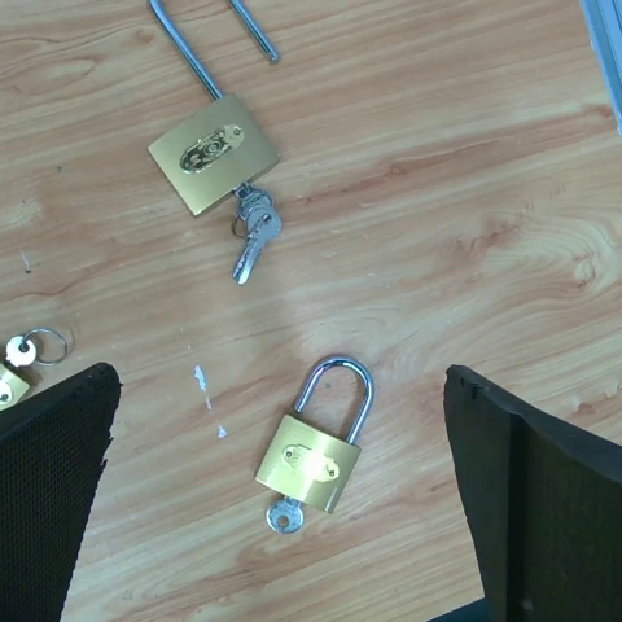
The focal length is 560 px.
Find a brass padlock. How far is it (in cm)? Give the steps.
Location: (306, 467)
Edge pixels: (276, 528), (359, 363)
Size in the image = sqrt((359 - 276)**2 + (528 - 363)**2) = 185 px
Actual size ~ 10.3 cm
Depth = focal length * actual size / size in the image = 560 * 10.3 / 185 = 31.2 cm
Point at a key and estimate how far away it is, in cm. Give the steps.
Location: (264, 220)
Edge pixels: (235, 279), (271, 205)
Size in the image = sqrt((271 - 235)**2 + (279 - 205)**2) = 82 px
Actual size ~ 4.5 cm
Depth = focal length * actual size / size in the image = 560 * 4.5 / 82 = 30.7 cm
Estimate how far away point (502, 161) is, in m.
0.335
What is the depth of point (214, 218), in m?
0.312
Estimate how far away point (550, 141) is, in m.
0.340
